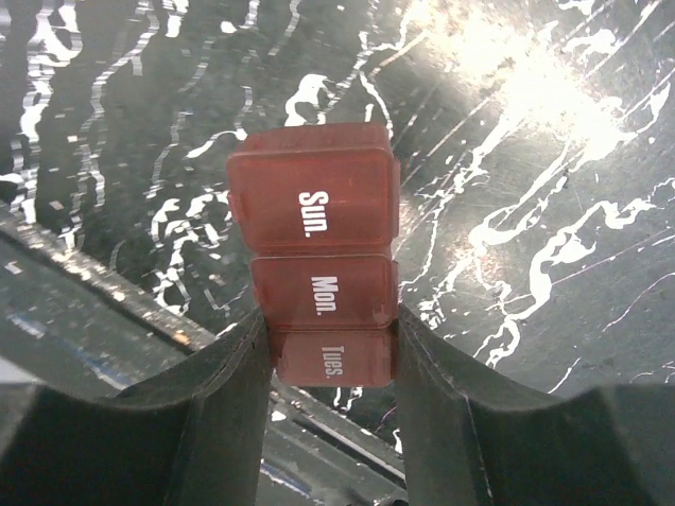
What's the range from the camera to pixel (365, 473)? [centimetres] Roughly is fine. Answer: The camera is 35 centimetres from pixel (365, 473).
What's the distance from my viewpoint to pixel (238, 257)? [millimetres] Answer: Depth: 287 millimetres.
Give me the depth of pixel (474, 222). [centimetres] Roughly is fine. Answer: Estimated at 25 centimetres.
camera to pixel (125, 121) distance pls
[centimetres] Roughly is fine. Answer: I'd say 26 centimetres.
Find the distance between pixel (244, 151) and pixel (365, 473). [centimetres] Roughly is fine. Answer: My estimate is 33 centimetres.
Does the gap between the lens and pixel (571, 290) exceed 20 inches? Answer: No
